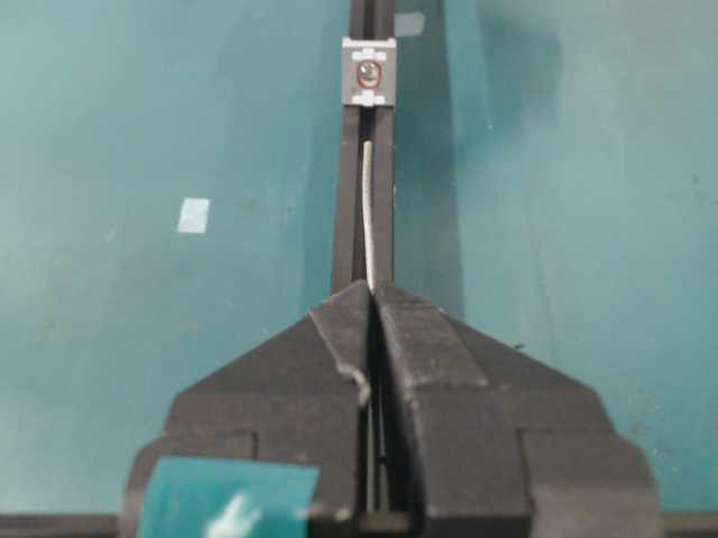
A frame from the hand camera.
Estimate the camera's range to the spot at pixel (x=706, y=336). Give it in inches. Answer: 10.1 in, roughly.
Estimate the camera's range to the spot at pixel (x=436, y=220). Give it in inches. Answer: 11.4 in, roughly.
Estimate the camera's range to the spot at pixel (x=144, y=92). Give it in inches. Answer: 13.3 in, roughly.
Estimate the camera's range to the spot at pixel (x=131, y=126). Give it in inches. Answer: 12.7 in, roughly.
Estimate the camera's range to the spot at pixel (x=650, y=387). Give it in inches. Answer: 9.6 in, roughly.
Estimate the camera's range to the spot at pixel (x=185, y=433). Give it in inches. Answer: 3.0 in, roughly.
